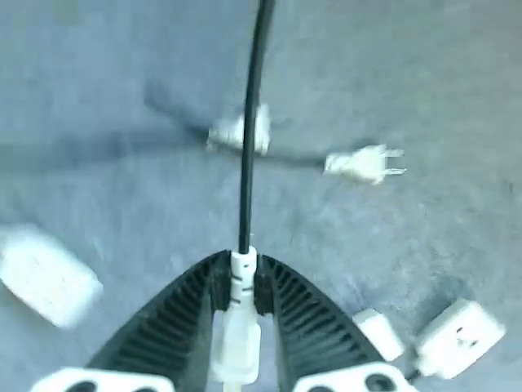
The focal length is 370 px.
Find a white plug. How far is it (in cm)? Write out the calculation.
Position in the image: (461, 335)
Edges: (420, 371), (486, 312)
Apparent span = √((486 - 420)² + (371 - 312)²) = 89 px
Real span ≈ 5.9 cm
Distance from the camera = focal length × real span / apparent span = 370 × 5.9 / 89 = 24.5 cm
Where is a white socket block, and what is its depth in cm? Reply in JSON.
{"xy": [41, 271], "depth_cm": 20.3}
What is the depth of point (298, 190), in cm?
24.1
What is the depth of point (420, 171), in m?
0.255
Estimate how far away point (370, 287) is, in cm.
25.2
